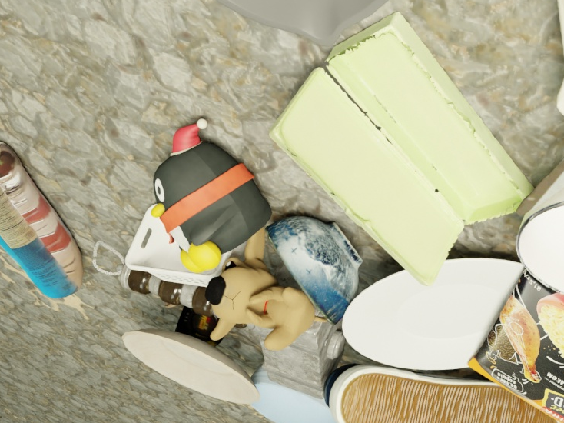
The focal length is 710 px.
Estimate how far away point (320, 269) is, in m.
0.643
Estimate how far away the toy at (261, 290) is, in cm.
68.3
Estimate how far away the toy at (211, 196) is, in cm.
64.8
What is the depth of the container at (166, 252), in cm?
75.7
